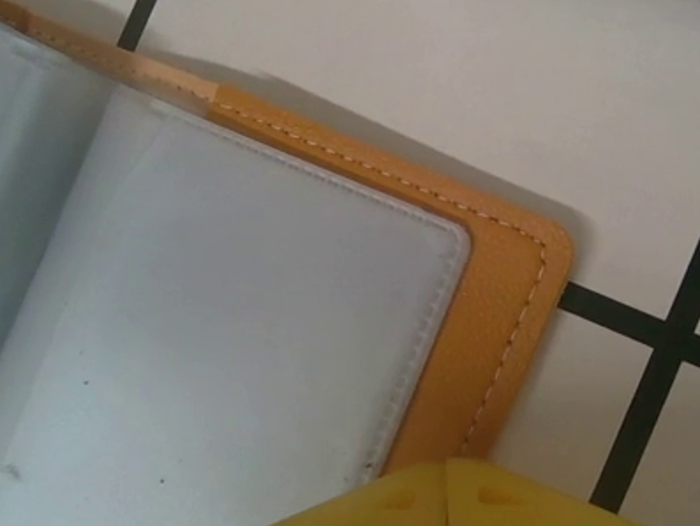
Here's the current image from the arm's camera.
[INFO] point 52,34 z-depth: 5 inches
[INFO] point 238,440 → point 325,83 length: 2 inches
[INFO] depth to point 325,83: 4 inches
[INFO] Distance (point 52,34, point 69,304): 2 inches
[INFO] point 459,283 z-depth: 4 inches
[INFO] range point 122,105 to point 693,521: 4 inches
